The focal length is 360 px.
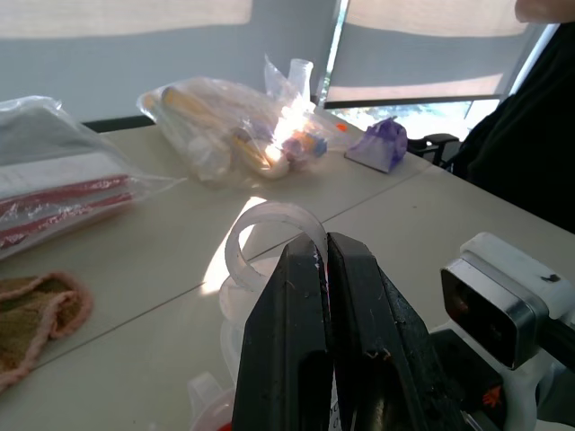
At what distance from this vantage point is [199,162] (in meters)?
0.502

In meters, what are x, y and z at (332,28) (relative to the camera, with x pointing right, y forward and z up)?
(0.136, 1.048, 0.561)

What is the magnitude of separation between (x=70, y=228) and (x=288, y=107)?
0.426 metres

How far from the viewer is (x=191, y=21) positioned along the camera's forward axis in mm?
777

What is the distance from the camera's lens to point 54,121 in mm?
492

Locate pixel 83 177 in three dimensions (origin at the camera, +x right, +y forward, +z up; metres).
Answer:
(-0.233, 0.400, 0.043)

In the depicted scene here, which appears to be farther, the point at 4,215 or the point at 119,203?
the point at 119,203

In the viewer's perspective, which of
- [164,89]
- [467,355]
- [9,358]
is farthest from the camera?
[164,89]

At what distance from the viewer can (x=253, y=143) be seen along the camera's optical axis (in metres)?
0.556

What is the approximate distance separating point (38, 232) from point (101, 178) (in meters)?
0.090

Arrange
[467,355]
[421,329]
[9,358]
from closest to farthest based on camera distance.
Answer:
[421,329] → [467,355] → [9,358]

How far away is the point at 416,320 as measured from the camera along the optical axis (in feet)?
0.220

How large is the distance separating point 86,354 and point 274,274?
0.984ft

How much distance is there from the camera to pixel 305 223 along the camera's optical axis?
3.94 inches

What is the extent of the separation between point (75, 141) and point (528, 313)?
51.8 centimetres

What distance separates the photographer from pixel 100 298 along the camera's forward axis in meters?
0.347

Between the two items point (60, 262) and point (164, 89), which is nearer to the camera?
point (60, 262)

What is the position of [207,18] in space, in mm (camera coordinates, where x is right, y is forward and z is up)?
(-182, 795, 448)

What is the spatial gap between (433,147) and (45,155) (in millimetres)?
1136

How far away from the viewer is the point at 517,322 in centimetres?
13.3

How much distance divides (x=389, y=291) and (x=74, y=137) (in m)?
0.519

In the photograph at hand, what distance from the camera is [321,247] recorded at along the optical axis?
9.0 cm

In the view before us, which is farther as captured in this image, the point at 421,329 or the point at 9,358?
the point at 9,358
